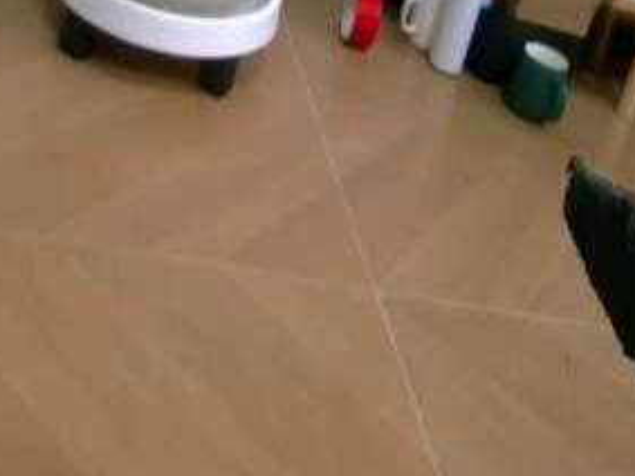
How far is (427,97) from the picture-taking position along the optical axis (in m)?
1.363

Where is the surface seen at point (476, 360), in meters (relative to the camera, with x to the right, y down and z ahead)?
(0.178, 0.105, 0.902)

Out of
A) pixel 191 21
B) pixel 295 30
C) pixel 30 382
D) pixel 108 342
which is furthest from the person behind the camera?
pixel 295 30

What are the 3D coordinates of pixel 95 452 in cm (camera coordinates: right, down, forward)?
(-20.0, 14.5, 63.8)

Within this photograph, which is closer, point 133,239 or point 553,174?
point 133,239

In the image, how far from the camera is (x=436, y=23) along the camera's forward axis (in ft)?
4.760

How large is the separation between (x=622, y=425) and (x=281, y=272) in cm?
40.3

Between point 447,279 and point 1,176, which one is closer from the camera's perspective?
point 1,176

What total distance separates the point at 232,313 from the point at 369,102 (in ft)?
1.828

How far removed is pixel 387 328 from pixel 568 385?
0.718 feet

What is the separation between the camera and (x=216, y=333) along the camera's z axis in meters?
0.789

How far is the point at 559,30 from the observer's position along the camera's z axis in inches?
57.17

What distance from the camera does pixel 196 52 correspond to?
1063 mm

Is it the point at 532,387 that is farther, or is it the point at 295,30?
the point at 295,30

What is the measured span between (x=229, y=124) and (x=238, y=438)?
0.479 meters

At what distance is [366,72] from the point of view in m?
1.365

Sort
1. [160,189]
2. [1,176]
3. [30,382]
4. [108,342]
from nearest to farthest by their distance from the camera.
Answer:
[30,382] → [108,342] → [1,176] → [160,189]

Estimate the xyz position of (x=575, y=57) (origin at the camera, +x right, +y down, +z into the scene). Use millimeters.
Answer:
(482, -262, 1489)

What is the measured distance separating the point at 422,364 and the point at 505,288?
0.209 metres

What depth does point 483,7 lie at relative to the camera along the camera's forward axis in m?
1.445

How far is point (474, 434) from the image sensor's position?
820 mm

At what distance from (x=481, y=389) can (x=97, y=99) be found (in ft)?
1.953

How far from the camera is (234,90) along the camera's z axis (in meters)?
1.176
